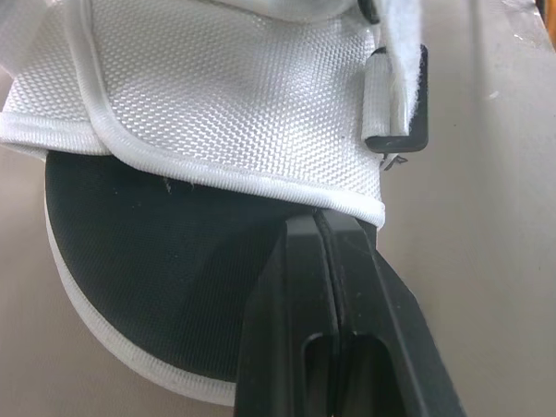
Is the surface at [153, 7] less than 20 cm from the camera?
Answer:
Yes
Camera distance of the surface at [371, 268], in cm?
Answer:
Depth: 6.4 cm.
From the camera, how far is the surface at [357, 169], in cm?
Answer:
Somewhere near 9.9 cm.
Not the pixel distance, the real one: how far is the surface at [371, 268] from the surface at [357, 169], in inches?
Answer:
1.6 in or so.
